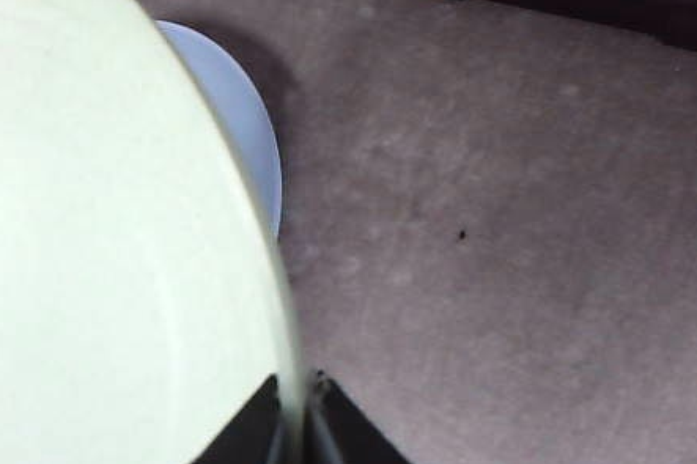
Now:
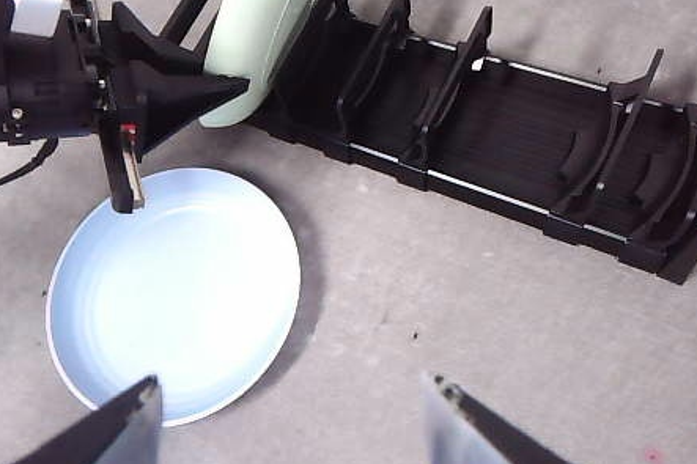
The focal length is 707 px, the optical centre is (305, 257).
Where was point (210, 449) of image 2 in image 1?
hidden
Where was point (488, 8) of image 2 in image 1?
out of view
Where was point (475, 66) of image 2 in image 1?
out of view
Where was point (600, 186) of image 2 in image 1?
out of view
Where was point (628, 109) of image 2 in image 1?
out of view
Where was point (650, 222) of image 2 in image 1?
out of view
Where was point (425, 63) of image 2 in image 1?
out of view
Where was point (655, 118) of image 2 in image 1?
out of view
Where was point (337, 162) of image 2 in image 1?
out of view
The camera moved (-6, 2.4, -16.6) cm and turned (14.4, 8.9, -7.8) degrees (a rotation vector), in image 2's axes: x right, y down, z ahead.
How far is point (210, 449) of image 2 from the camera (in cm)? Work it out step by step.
Match in image 1: hidden, so can't triangulate
Estimated depth ≈ 49.6 cm
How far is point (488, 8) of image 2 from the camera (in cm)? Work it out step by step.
Match in image 1: out of view, so can't triangulate
Estimated depth ≈ 48.8 cm
